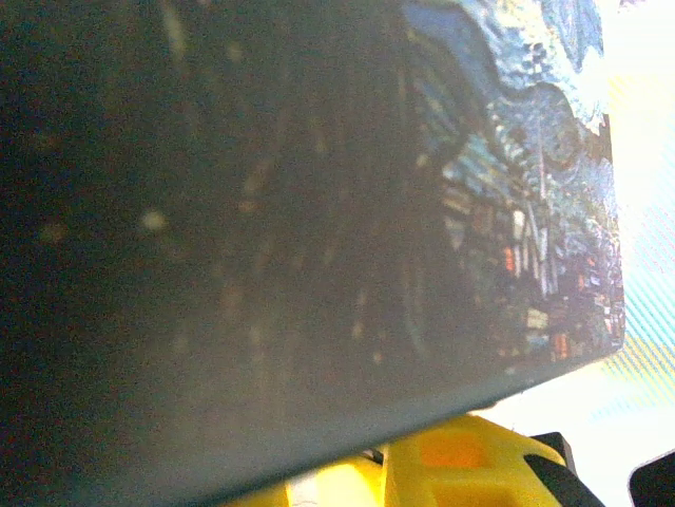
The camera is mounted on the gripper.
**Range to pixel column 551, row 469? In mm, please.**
59 millimeters.

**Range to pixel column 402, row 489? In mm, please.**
55 millimeters.

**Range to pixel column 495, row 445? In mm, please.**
65 millimeters.

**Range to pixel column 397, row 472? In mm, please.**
59 millimeters.

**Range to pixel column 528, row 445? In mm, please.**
66 millimeters.

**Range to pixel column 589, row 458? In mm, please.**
567 millimeters.

